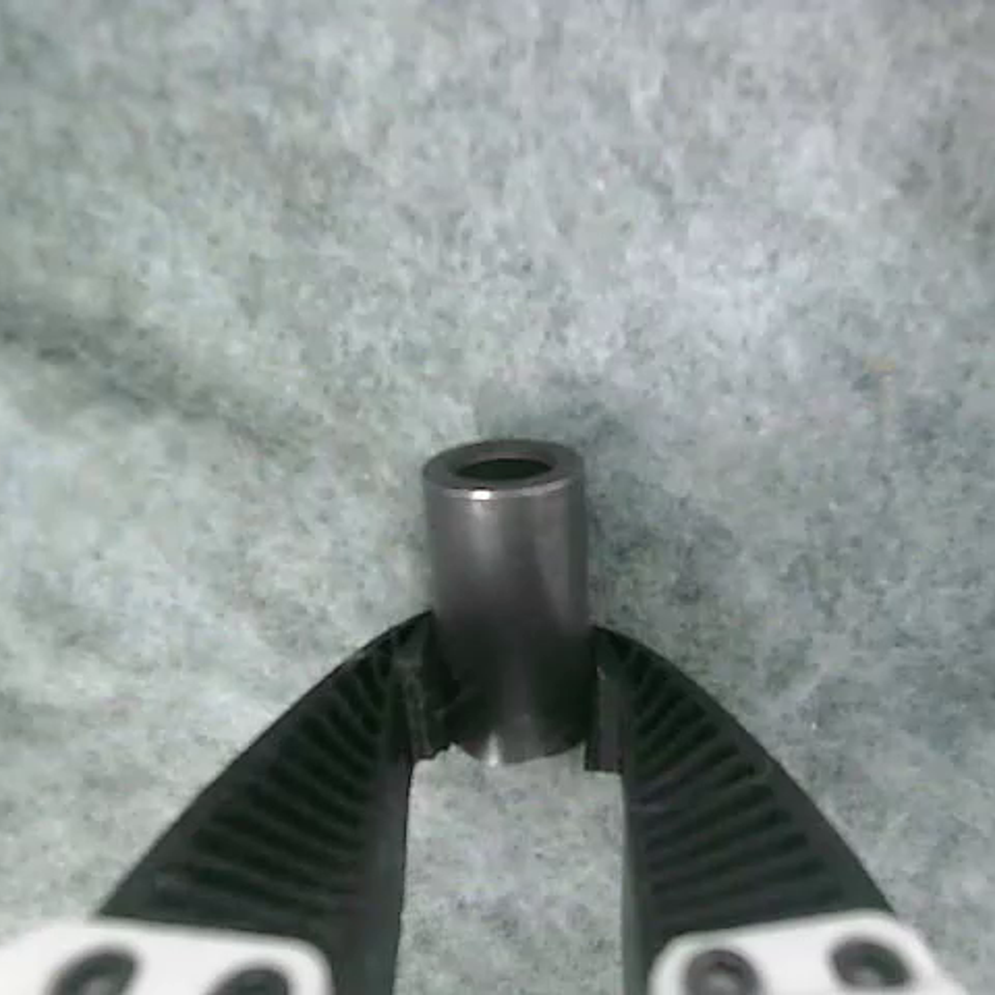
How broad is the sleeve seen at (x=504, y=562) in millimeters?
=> 18 millimetres
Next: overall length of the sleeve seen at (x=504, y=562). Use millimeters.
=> 38 millimetres
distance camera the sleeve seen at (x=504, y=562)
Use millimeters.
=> 102 millimetres
